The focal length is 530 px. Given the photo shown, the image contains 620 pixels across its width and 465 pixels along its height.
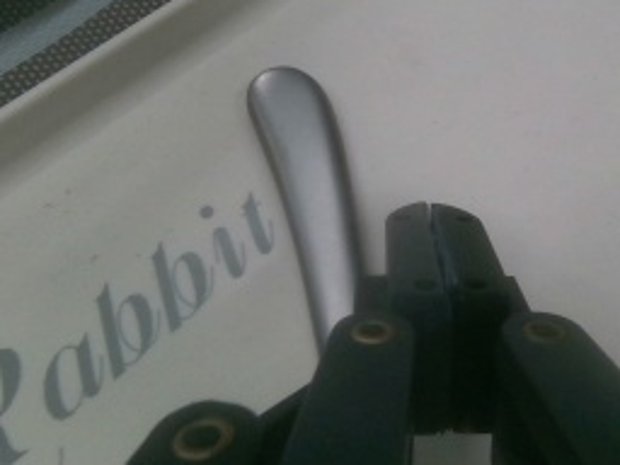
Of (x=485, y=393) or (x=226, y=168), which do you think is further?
(x=226, y=168)

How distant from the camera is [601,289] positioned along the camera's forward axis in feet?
0.353

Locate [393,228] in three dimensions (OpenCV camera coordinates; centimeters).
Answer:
(1.5, -0.1, 9.0)

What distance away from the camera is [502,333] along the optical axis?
6.8 centimetres

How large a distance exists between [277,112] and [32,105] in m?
0.051

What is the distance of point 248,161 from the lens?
4.76 inches

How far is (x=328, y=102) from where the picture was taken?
0.409 feet

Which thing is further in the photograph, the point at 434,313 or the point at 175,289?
the point at 175,289

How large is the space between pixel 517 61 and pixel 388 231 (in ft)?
0.229

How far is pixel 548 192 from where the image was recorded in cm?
11.5

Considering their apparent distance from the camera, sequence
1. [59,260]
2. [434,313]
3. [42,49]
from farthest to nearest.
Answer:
[42,49], [59,260], [434,313]

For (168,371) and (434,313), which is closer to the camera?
(434,313)

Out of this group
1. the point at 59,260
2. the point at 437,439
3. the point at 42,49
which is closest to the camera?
the point at 437,439

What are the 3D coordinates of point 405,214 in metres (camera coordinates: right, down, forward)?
(0.018, -0.003, 0.093)

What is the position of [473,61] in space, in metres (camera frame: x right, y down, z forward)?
(0.042, -0.043, 0.128)

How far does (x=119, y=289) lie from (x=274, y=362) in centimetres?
3.5

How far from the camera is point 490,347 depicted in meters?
0.074

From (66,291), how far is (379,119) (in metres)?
0.077

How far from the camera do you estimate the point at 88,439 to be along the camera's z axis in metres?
0.104

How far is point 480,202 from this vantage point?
11.5cm

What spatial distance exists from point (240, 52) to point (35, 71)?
0.050 m

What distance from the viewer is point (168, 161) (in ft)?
0.399

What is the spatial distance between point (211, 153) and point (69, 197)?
3.1cm
